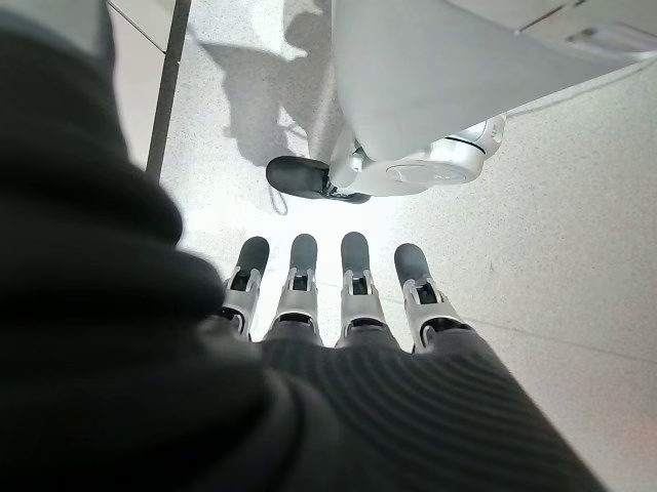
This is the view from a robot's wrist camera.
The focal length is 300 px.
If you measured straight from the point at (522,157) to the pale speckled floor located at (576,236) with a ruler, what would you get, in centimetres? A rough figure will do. 17 centimetres
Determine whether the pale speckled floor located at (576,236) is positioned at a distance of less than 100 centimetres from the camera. yes
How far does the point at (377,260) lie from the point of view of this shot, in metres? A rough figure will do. 0.53 metres
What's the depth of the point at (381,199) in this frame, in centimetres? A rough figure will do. 51 centimetres
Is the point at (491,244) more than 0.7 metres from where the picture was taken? no
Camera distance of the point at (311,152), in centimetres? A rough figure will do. 50 centimetres
